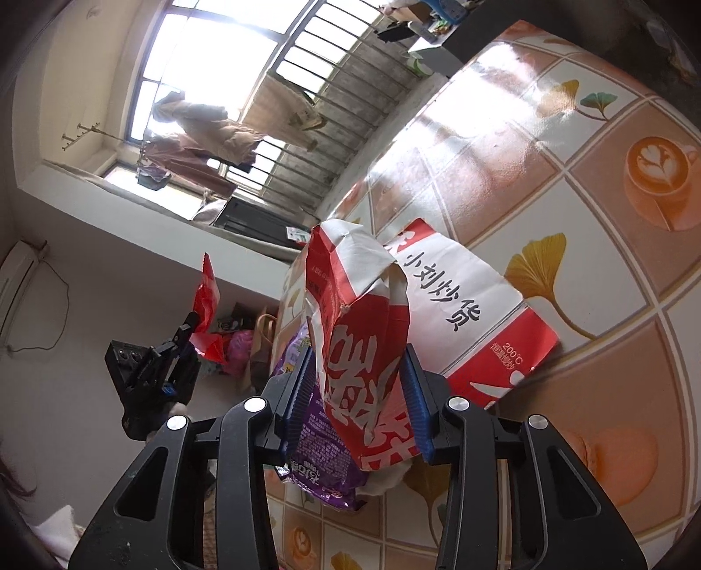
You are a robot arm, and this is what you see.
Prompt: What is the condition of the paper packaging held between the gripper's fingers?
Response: Crumpled and creased

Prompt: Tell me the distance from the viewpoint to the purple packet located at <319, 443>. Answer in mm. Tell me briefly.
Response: I'd say 156 mm.

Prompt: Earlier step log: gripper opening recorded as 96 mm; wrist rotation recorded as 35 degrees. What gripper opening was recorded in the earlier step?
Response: The recorded gripper opening was 96 mm.

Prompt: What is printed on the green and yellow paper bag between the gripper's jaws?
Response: The paper bag between the jaws is red and white rather than green and yellow, and it bears large Chinese characters.

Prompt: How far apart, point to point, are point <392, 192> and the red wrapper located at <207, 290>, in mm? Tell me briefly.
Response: It comes to 245 mm.

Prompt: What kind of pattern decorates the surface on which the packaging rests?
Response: The surface has a checked, tile-like pattern with ginkgo leaves and cups of coffee.

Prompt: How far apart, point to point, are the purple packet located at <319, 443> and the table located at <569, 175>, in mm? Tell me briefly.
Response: Looks like 239 mm.

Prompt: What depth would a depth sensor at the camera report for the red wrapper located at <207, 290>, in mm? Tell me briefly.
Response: 256 mm from the camera.

